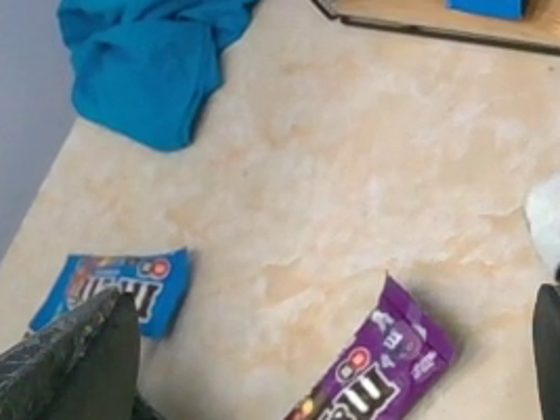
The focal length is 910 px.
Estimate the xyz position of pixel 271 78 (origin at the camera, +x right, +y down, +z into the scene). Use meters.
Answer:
(-0.005, -0.095, 0.656)

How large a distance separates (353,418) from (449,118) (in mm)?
184

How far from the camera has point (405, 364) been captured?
447 millimetres

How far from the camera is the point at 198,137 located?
2.239 feet

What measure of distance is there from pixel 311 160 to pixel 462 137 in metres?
0.113

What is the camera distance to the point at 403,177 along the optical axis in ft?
1.732

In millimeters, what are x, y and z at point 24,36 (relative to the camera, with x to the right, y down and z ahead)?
(-225, -154, 823)

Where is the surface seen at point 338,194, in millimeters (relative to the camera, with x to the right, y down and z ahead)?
(37, -10, 557)

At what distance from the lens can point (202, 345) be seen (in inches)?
22.66

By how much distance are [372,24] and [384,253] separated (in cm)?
17.4

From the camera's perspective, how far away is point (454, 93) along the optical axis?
53.1 centimetres

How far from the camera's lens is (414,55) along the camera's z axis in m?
0.568

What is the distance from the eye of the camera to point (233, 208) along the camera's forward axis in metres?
0.616

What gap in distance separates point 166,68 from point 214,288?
188mm

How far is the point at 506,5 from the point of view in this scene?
498mm

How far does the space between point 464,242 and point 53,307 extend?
0.333m

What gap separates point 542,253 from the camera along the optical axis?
428 millimetres
